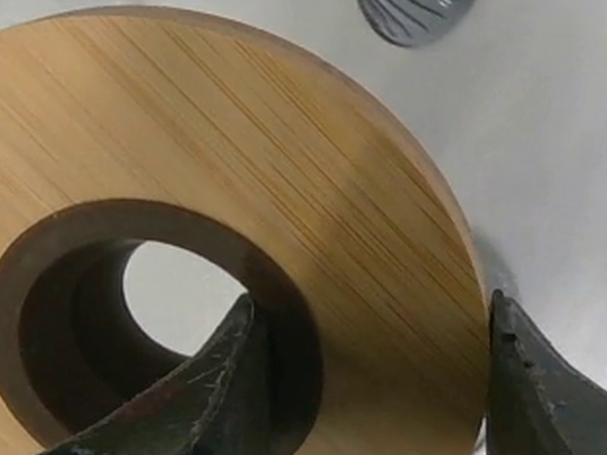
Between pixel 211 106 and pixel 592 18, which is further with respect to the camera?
pixel 592 18

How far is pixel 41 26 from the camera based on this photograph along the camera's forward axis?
11.8cm

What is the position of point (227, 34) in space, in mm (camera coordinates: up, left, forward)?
(28, 11, 114)

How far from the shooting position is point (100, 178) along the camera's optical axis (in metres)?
0.126

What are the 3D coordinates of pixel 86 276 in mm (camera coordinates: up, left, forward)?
(-9, 40, 151)

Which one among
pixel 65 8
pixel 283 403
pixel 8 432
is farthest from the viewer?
pixel 65 8

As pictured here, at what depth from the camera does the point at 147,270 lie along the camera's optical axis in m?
0.416

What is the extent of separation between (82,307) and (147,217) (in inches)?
1.43

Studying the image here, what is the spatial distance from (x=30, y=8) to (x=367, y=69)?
18.5cm

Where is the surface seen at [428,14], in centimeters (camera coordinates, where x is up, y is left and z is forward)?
(10.5, -6.2, 37.2)

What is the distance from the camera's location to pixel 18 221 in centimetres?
13.2

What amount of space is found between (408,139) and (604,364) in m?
0.282

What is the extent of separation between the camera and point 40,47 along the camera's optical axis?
119 mm

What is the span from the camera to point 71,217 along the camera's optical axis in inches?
5.11

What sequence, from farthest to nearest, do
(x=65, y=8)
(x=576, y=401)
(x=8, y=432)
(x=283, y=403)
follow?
(x=65, y=8)
(x=8, y=432)
(x=283, y=403)
(x=576, y=401)

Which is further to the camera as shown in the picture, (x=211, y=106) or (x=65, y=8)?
(x=65, y=8)

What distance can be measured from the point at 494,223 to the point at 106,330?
0.828ft

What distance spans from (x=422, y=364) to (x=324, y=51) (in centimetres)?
28.5

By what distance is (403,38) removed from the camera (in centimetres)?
37.1

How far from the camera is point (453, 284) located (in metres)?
0.121

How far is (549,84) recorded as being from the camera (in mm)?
364

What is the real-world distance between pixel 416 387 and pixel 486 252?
0.256 meters

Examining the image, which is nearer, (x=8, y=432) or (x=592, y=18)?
(x=8, y=432)
